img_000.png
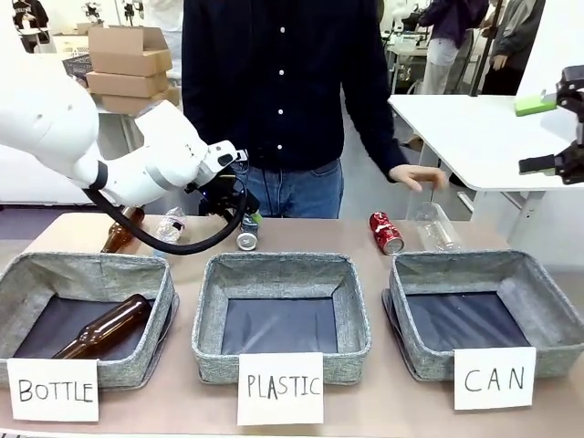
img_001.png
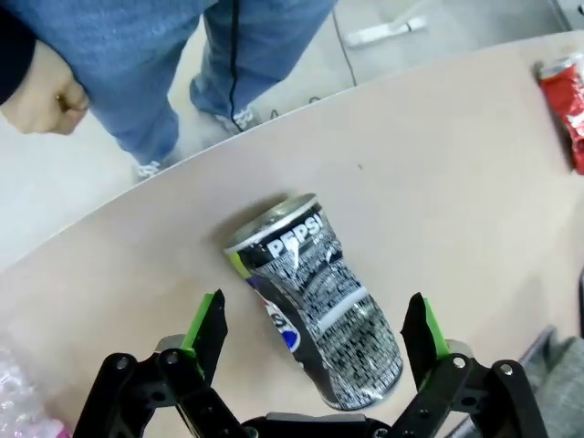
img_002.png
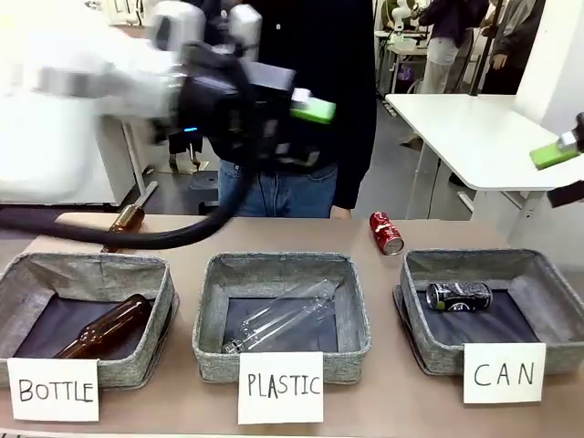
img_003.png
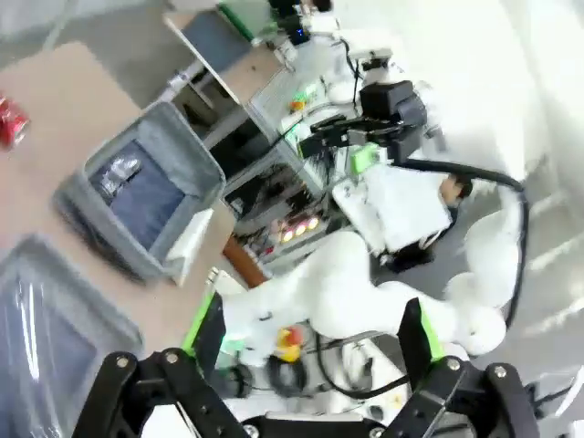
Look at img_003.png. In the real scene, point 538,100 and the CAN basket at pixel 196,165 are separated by 3.401 m, point to point.
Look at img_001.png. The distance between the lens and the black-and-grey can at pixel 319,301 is 0.147 m.
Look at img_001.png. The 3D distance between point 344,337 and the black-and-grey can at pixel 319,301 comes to 0.024 m.
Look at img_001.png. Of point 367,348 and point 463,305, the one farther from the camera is point 463,305.
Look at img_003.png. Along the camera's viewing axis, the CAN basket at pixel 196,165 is 0.652 m out.
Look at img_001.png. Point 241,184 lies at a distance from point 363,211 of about 0.076 m.
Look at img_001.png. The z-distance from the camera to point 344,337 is 0.151 m.
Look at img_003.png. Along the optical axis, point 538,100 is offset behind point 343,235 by 1.797 m.
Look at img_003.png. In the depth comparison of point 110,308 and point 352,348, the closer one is point 110,308.
